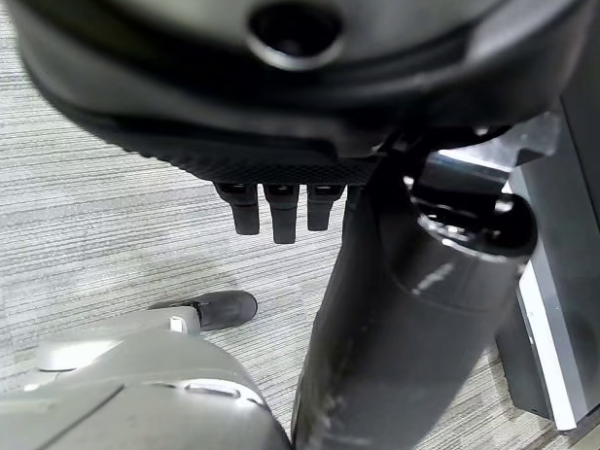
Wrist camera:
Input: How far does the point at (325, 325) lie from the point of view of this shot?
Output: 87 millimeters
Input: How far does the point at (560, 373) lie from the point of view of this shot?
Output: 616 millimeters
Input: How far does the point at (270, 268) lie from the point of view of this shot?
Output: 625 millimeters
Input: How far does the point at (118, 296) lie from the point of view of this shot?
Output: 530 millimeters
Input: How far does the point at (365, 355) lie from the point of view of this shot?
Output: 74 millimeters
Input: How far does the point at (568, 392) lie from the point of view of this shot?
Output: 617 millimeters
